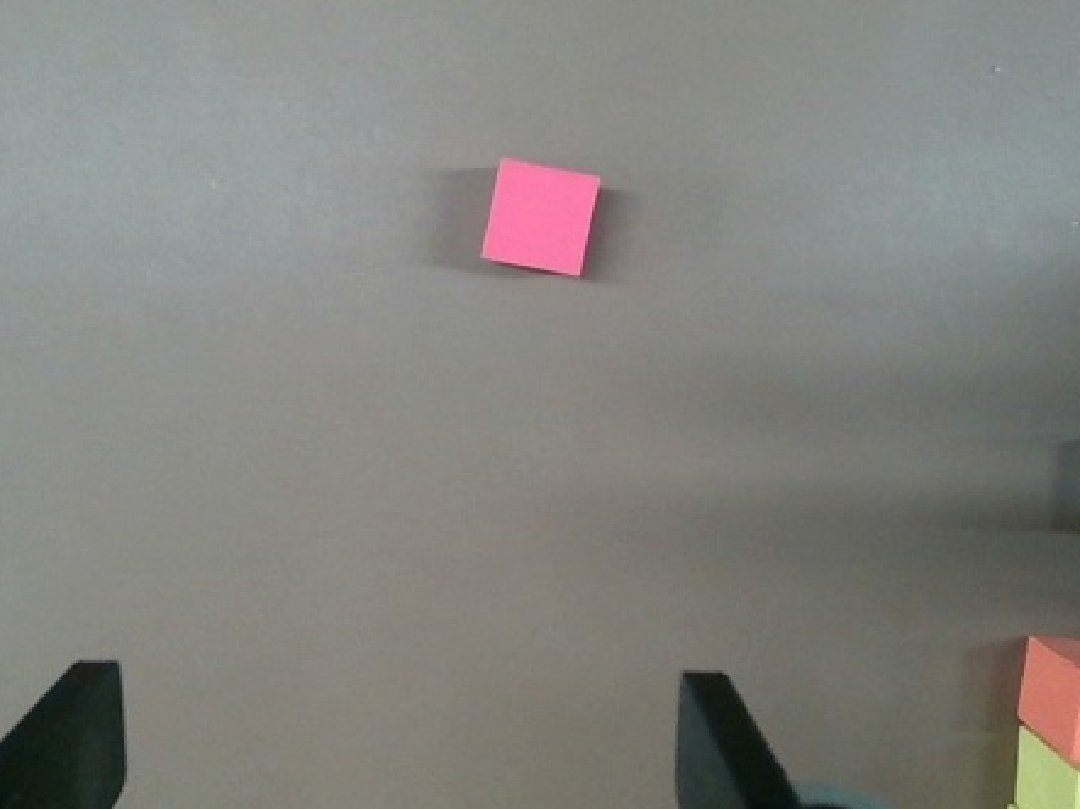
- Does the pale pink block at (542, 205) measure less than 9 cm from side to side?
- yes
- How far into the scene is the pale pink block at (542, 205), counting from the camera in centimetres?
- ~55.8 cm
